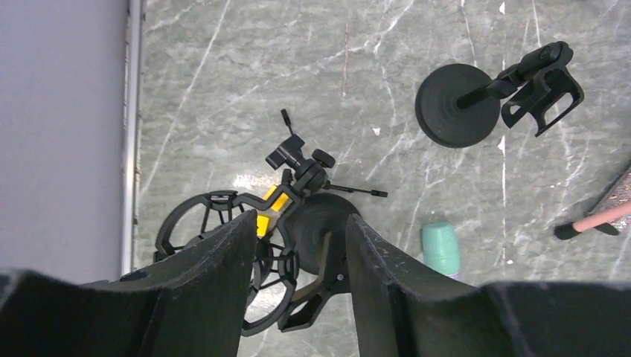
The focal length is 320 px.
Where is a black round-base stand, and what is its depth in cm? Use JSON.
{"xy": [456, 126], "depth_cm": 42.9}
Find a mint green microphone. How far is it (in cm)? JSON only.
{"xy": [441, 249], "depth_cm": 39.8}
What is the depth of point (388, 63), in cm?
44.7
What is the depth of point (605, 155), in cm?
44.8
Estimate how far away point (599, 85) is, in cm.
45.1
